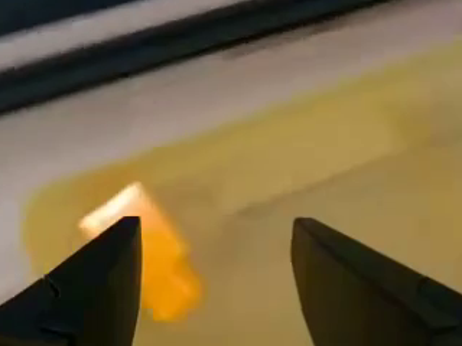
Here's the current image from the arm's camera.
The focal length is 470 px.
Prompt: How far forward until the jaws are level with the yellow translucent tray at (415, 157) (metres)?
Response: 0.174 metres

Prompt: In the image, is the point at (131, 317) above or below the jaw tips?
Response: below

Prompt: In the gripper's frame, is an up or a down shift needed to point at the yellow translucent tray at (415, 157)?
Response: down

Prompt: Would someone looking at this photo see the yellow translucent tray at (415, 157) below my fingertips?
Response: no

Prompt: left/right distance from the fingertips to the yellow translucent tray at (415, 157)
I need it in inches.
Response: right by 5.3 inches

